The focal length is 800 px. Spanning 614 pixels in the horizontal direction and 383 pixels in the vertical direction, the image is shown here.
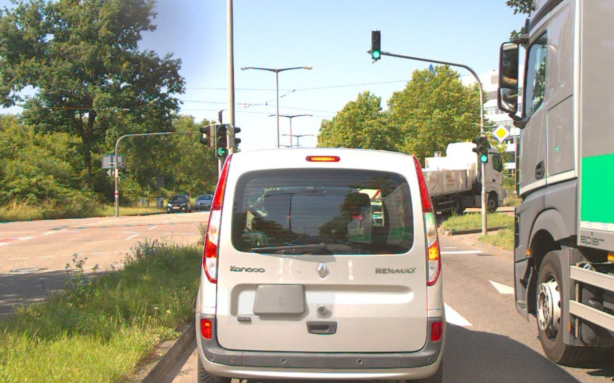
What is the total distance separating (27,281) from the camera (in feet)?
47.6

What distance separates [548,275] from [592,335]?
4.41 feet

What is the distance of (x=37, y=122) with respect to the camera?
246ft

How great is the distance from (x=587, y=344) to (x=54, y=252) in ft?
60.9

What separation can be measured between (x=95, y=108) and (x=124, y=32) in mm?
9718

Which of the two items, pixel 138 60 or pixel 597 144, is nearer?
pixel 597 144

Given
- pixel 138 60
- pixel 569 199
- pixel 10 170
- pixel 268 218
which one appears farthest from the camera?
pixel 138 60

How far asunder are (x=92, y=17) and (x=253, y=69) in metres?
18.5

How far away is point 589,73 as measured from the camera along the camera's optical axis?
648cm

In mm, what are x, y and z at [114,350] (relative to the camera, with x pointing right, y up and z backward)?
(-1516, -1196, -6314)

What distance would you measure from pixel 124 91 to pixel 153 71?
13.0 feet

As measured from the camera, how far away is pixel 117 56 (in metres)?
70.2

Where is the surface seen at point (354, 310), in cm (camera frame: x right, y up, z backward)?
(31, -75, -531)

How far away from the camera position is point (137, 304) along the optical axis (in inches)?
326

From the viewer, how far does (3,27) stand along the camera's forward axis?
68162 mm

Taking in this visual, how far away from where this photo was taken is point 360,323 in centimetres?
528

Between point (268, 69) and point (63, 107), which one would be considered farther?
point (63, 107)

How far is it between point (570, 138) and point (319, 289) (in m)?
2.87

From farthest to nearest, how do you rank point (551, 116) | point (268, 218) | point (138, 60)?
point (138, 60), point (551, 116), point (268, 218)

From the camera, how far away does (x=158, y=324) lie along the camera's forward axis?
799 cm

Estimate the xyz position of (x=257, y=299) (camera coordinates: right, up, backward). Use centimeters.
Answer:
(-33, -69, -536)

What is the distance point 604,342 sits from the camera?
623 centimetres

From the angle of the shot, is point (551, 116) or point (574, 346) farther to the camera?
point (551, 116)
